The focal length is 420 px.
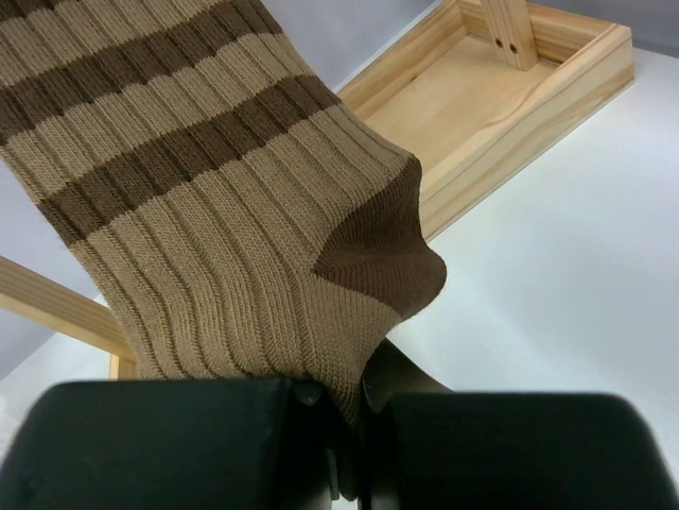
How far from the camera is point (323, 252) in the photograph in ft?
0.279

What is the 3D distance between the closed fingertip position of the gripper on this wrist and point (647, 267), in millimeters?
224

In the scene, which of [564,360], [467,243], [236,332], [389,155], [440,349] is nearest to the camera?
[236,332]

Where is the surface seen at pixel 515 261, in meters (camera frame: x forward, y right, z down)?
(0.315, 0.129, 0.005)

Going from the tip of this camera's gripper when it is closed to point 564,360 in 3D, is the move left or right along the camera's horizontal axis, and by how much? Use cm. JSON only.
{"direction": "right", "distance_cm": 13.8}

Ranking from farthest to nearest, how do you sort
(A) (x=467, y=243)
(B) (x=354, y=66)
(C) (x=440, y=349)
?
(B) (x=354, y=66), (A) (x=467, y=243), (C) (x=440, y=349)

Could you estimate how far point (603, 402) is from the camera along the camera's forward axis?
0.108 feet

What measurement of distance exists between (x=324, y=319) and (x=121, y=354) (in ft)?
1.472

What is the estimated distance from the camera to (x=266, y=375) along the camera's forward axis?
0.253ft

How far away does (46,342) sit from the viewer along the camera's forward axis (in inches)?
27.69

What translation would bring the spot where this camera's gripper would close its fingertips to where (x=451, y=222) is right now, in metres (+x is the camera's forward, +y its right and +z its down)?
(0.216, 0.093, -0.048)

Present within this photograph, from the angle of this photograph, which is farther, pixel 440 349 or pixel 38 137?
pixel 440 349

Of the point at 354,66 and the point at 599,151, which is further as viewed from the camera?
the point at 354,66

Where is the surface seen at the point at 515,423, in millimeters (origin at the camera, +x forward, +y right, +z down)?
(32, 13, 13)

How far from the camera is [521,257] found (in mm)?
314

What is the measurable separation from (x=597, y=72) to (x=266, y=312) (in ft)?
1.190

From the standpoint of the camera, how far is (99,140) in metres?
0.080

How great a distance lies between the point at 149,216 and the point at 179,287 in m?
0.015

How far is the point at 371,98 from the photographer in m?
0.509

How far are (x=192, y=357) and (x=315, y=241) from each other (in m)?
0.032

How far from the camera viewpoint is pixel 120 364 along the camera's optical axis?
44.4cm

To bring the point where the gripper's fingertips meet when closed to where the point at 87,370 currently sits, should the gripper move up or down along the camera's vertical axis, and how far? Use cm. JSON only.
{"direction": "down", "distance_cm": 14.2}

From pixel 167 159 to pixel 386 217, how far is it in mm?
50

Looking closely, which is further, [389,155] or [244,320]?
[389,155]

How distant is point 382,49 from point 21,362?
82.2 centimetres

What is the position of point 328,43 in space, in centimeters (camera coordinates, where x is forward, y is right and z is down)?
(61.6, -2.5, -31.7)

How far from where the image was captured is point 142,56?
3.43 inches
